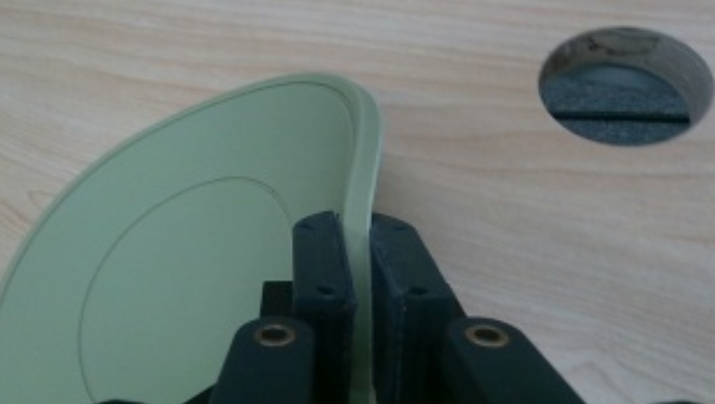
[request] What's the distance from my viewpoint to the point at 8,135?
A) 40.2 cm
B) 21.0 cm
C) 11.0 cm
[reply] B)
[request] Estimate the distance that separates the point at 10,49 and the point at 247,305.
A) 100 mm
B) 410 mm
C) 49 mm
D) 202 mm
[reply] D)
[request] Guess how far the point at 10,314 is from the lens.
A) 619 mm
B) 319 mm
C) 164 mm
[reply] C)
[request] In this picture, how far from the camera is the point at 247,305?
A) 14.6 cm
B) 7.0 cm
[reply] A)
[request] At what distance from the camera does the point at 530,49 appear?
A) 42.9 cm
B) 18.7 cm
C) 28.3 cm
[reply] B)
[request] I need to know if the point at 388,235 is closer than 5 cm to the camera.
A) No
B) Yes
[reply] A)
